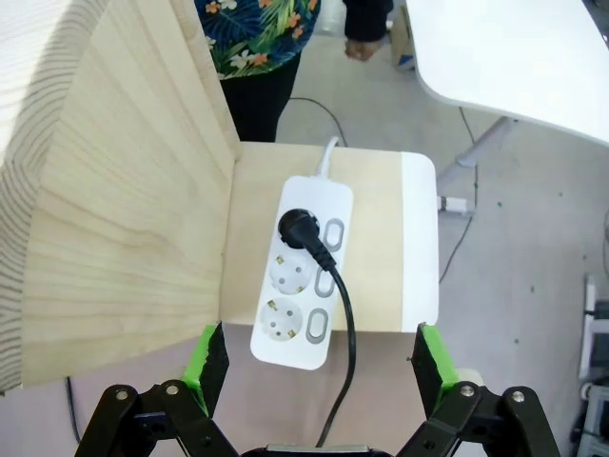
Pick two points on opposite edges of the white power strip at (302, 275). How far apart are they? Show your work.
Actual size ≈ 17.4 cm
Endpoints: (285, 364), (321, 178)
Size in the image = √((321 - 285)² + (364 - 178)²) = 189 px
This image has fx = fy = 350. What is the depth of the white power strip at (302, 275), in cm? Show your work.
Depth = focal length · actual size / size in the image = 350 · 17.4 / 189 = 32.2 cm
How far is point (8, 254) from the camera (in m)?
0.07
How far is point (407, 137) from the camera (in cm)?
141.7
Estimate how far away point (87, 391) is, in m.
0.36
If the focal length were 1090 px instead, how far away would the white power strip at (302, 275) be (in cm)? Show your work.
Depth = focal length · actual size / size in the image = 1090 · 17.4 / 189 = 100.3 cm
